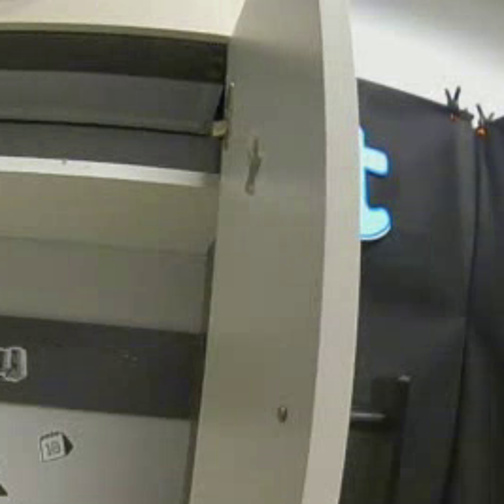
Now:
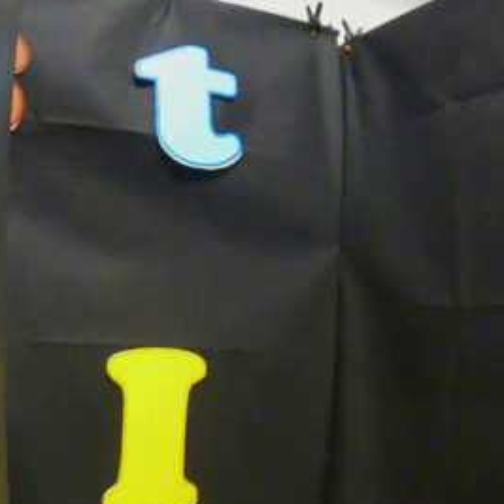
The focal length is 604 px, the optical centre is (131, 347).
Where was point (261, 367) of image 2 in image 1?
[394, 421]
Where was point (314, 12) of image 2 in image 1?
[452, 96]
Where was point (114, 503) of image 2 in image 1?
out of view
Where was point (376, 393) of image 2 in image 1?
[491, 448]
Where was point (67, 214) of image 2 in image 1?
hidden
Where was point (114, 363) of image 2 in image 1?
hidden
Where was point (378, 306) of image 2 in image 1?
[498, 371]
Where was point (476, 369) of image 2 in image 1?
out of view
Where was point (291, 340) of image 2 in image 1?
[420, 397]
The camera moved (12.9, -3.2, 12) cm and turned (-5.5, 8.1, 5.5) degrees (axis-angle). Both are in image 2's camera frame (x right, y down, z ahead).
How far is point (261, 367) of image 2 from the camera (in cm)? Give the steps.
In image 1: (394, 421)
Lens distortion: too large to triangulate
Depth ≈ 104.9 cm
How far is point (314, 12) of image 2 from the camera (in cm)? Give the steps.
In image 1: (452, 96)
Lens distortion: too large to triangulate
Depth ≈ 110.7 cm
